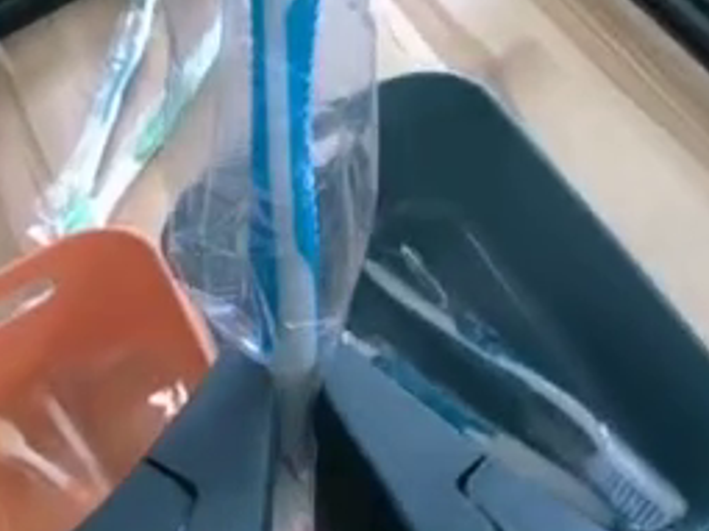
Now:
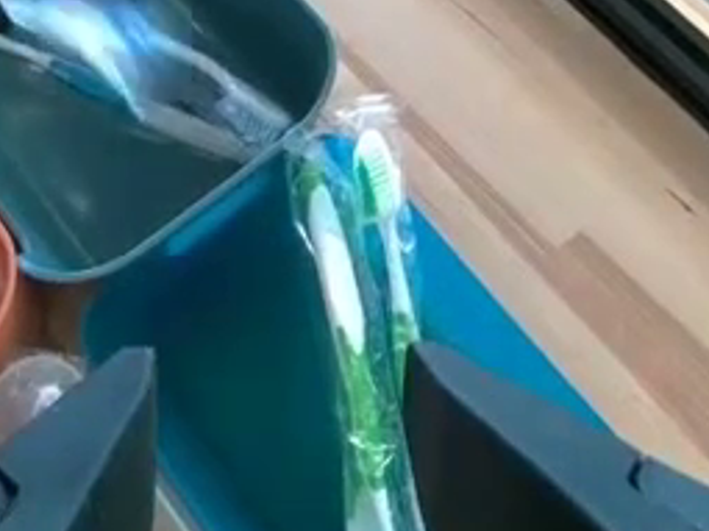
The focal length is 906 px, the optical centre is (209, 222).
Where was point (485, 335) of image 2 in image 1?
out of view
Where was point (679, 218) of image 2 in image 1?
out of view
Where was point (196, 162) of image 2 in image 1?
hidden
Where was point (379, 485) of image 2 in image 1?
out of view
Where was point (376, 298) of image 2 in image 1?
out of view
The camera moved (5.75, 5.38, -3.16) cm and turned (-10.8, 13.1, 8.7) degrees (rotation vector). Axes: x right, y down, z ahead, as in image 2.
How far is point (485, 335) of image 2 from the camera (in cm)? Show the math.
Match in image 1: out of view, so can't triangulate
Estimated depth ≈ 31.5 cm
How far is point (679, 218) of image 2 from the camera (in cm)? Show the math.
Match in image 1: out of view, so can't triangulate
Estimated depth ≈ 37.2 cm
